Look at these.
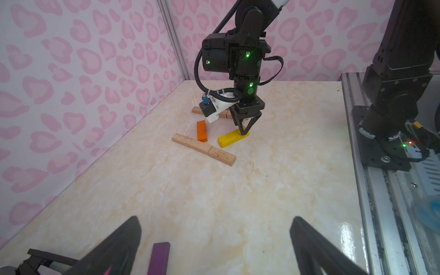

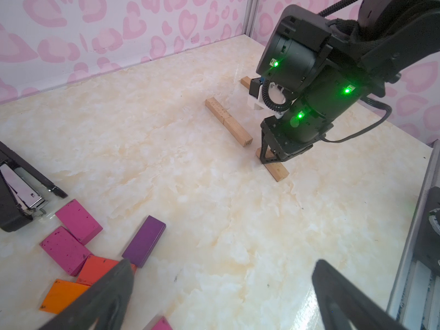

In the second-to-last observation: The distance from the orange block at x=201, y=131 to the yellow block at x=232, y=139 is 4.3 inches.
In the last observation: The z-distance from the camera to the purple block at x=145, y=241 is 10.2 inches.
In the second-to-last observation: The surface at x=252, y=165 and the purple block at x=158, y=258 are 10.4 inches apart.
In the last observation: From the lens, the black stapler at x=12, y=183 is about 10.7 inches away.
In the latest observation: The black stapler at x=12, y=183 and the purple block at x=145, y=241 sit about 8.2 inches from each other.
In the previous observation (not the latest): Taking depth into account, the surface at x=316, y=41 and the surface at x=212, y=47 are 18.7 inches apart.
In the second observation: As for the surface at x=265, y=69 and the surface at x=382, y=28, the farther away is the surface at x=265, y=69.
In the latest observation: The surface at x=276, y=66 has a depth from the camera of 8.0 inches.
